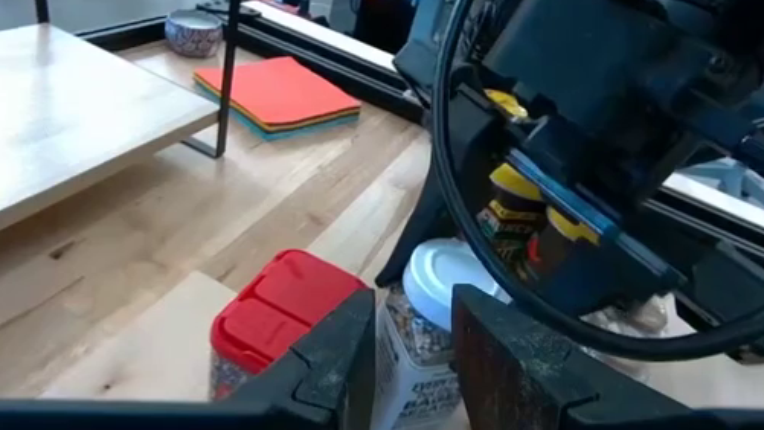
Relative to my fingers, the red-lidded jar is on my left.
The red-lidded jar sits 21.3 centimeters from the camera.
